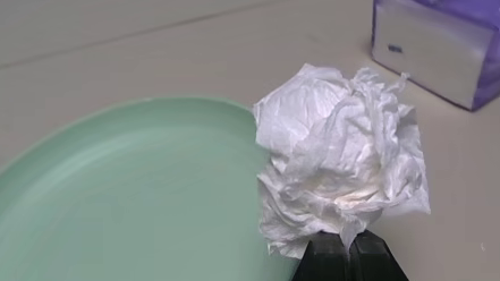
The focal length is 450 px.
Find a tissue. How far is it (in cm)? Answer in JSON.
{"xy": [340, 137], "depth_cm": 11.8}
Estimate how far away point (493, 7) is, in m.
0.260
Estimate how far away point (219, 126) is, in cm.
26.5
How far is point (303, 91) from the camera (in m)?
0.125
